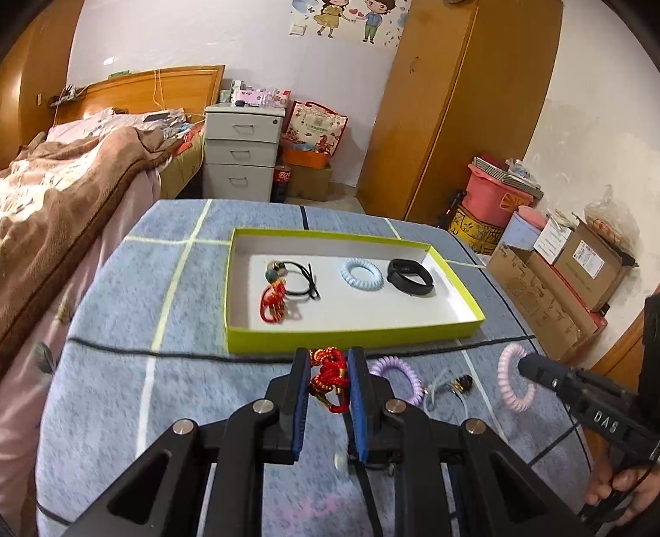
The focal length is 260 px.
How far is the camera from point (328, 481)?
0.445 ft

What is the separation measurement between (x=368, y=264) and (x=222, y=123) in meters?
1.15

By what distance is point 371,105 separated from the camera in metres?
1.53

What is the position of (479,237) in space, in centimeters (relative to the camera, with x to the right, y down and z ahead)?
(66.4, -14.7, 104.1)

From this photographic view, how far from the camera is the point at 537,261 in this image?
76.1 centimetres

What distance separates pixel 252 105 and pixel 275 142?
1.158 feet

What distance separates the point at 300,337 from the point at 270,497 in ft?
0.41

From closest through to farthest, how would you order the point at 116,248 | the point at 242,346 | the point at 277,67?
1. the point at 242,346
2. the point at 116,248
3. the point at 277,67

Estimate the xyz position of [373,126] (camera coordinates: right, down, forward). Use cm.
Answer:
(29.6, -98.4, 162.3)

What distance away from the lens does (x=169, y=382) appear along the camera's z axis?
0.16 meters

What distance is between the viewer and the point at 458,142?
0.95 metres

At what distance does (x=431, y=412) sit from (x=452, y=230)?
111.0cm

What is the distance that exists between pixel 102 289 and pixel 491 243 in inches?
51.97

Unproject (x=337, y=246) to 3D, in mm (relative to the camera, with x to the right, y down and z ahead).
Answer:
(10, -28, 338)

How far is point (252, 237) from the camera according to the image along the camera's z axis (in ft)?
0.99

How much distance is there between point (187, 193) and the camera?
4.042ft

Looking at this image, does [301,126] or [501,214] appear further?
[301,126]

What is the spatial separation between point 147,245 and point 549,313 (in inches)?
34.97

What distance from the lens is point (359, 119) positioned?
1588mm

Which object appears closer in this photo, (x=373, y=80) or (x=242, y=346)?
(x=242, y=346)

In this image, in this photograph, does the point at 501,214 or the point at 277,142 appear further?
the point at 277,142

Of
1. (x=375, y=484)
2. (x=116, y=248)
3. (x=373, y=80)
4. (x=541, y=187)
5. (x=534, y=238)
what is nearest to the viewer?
(x=375, y=484)

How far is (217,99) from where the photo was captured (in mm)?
1275
